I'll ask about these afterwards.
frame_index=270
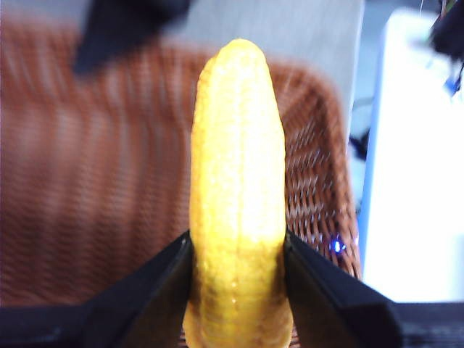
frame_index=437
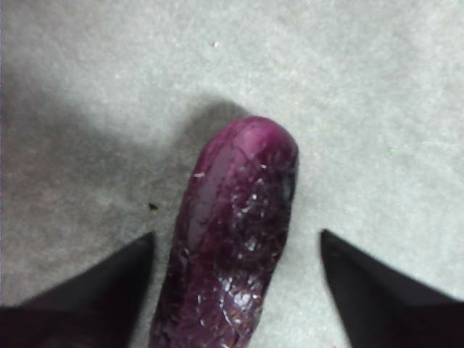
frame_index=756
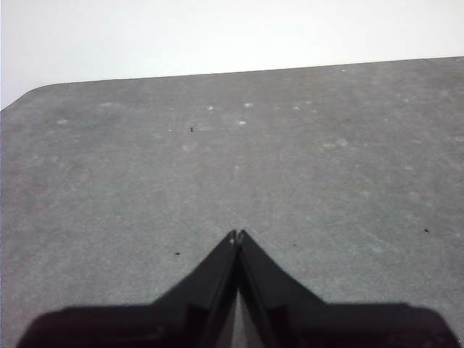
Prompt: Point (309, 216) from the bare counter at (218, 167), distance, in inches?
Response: 5.2

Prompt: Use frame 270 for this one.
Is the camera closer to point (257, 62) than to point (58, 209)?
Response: Yep.

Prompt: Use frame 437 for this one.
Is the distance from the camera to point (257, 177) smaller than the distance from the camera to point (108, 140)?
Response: Yep.

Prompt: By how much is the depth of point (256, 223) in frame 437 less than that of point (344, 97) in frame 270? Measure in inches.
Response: 10.2

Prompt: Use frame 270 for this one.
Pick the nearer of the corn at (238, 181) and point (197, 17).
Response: corn at (238, 181)

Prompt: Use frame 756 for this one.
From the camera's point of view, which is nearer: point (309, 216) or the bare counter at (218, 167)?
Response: point (309, 216)

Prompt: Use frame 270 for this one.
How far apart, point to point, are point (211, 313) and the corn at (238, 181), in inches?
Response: 1.7

